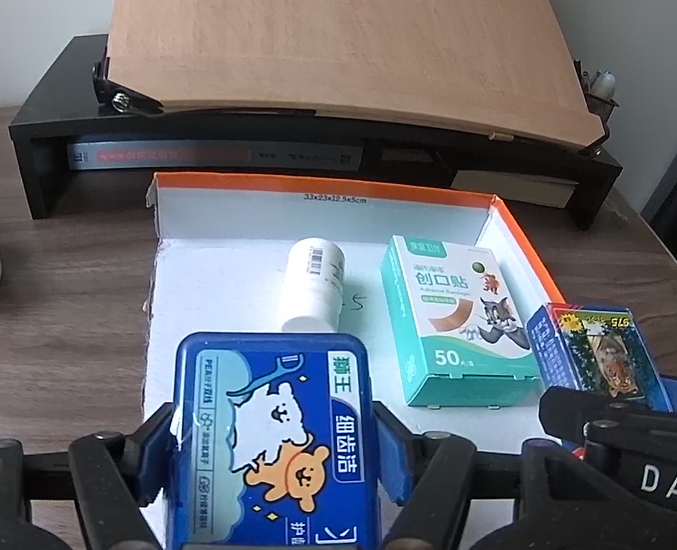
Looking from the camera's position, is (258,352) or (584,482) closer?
(584,482)

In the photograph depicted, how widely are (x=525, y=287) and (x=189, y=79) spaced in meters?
0.23

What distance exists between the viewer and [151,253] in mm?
271

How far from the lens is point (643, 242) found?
0.44m

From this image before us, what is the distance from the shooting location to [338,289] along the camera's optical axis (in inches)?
9.51

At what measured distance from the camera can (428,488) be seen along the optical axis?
79 millimetres

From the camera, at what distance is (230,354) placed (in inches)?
5.16

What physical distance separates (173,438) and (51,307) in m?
0.16

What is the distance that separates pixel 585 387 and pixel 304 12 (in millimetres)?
282

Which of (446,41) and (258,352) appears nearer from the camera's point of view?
(258,352)

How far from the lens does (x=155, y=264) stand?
265mm

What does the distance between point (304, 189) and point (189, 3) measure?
15.2 centimetres

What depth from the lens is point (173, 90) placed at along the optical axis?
236mm

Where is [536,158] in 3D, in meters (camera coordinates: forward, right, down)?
(0.335, 0.155, -0.091)

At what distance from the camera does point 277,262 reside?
28.4cm

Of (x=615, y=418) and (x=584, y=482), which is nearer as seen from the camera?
(x=584, y=482)

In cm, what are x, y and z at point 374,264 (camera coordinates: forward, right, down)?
(30.1, 2.3, -0.7)
